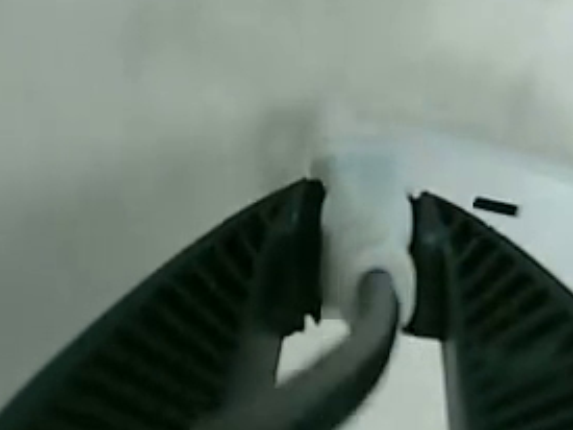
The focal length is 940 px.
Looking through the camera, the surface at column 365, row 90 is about 15.5 cm away.
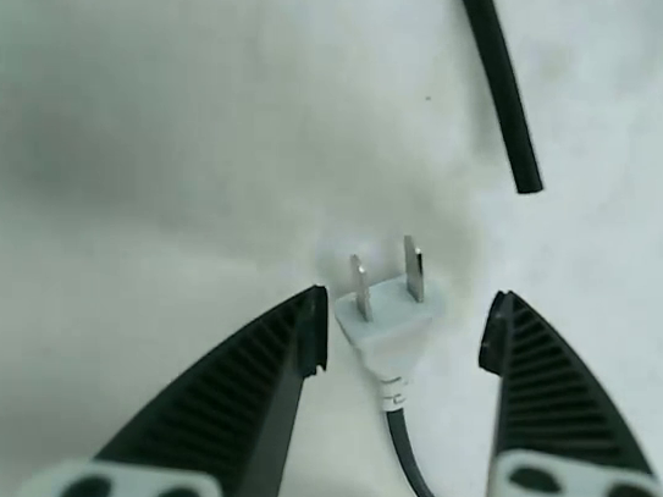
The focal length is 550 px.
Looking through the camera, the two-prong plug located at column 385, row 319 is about 12.9 cm away.
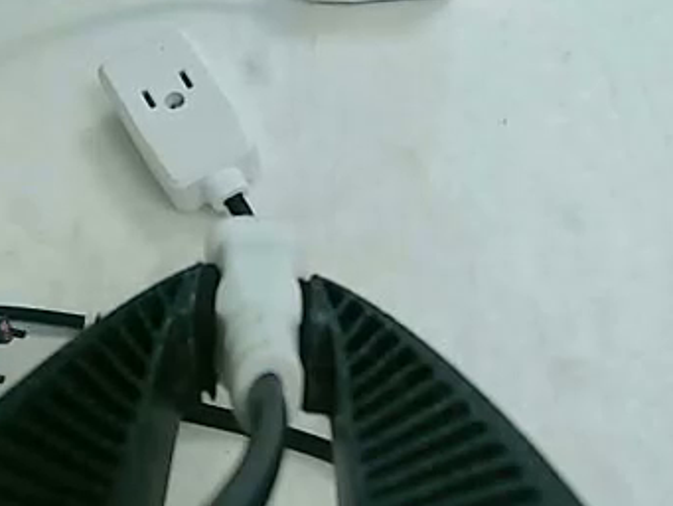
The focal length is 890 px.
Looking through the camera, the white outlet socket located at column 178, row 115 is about 24.6 cm away.
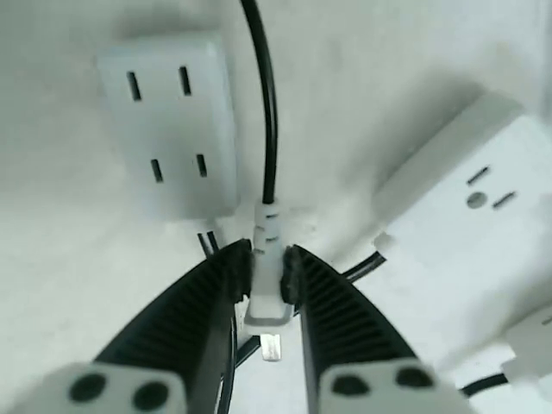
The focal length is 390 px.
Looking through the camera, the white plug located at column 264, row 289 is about 12.3 cm away.
